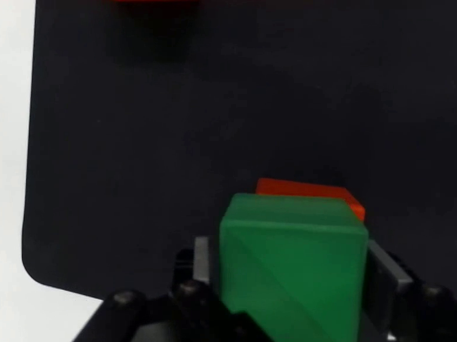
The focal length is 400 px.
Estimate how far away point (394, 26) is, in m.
0.206
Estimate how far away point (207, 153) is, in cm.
23.8
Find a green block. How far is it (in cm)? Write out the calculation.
Location: (294, 238)
Edges: (221, 269), (362, 278)
Size in pixels = sqrt((362 - 221)**2 + (278 - 269)**2) = 141 px
Physical size ~ 4.9 cm
Depth = focal length * physical size / size in pixels = 400 * 4.9 / 141 = 13.9 cm
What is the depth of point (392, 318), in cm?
12.9
